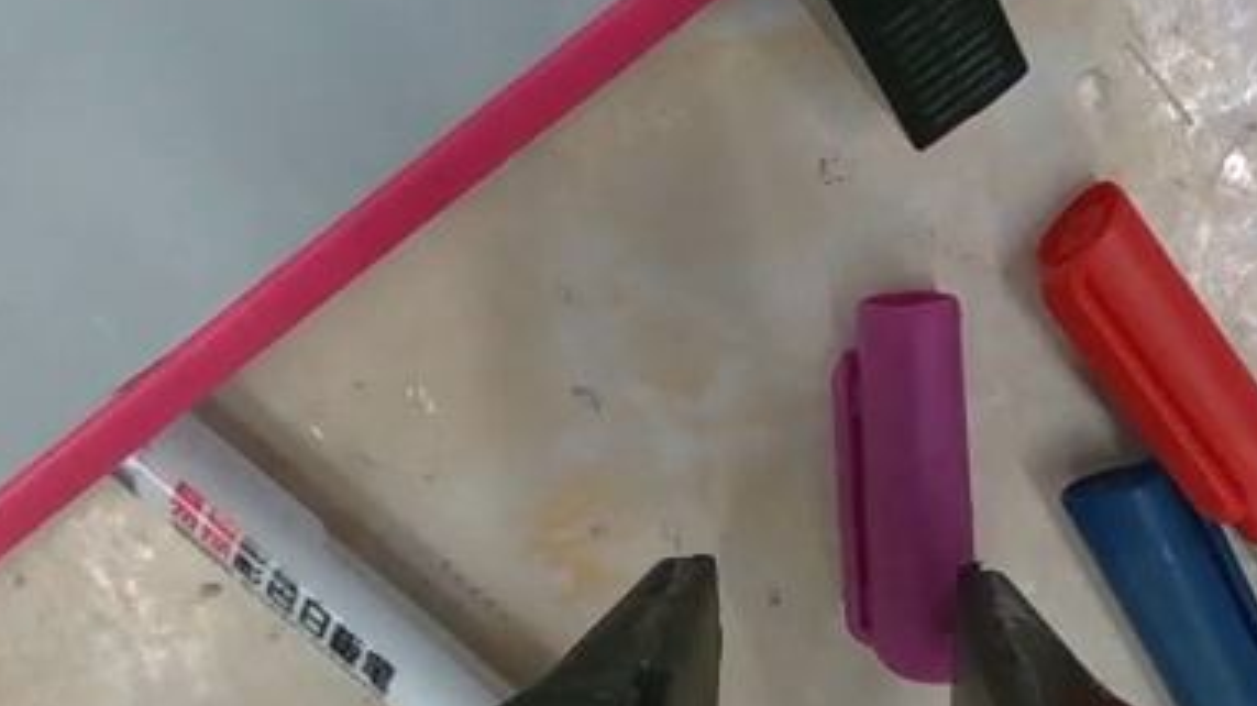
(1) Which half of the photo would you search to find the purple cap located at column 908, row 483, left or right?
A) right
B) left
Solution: A) right
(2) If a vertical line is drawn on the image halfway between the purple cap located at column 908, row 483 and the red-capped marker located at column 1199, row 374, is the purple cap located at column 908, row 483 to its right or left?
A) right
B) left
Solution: B) left
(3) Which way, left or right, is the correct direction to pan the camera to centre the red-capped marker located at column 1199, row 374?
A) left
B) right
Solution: B) right
